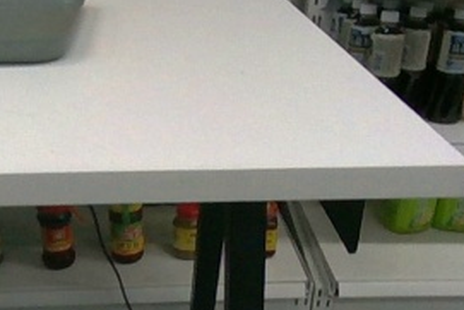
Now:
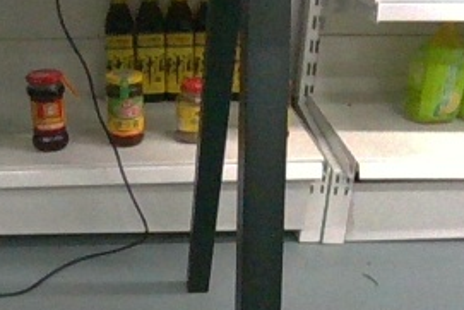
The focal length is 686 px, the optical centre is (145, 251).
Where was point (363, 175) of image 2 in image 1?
[343, 293]
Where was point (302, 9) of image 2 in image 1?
hidden
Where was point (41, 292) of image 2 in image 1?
out of view
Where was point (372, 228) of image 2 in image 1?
out of view
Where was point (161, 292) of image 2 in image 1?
out of view
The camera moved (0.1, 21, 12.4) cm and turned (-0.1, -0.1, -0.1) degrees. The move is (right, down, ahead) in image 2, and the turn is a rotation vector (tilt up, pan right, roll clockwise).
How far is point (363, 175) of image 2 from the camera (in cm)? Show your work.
Same point in image 1: (343, 293)
Lens distortion: small
Without the rotation = (343, 293) rotated by (0.1, 0.1, 0.1) degrees = (344, 292)
Parallax in y = 292 - 175 = 117 px
Pixels from centre = 292 - 251 = 41 px
Depth = (focal length * move down - pixels from centre * move ahead) / parallax = (686 * 21 - 41 * 12.4) / 117 = (14406 - 508.4) / 117 = 13897.6 / 117 = 118.8 cm
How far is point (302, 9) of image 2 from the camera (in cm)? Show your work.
Same point in image 1: hidden, so can't triangulate
Depth ~ 144.3 cm
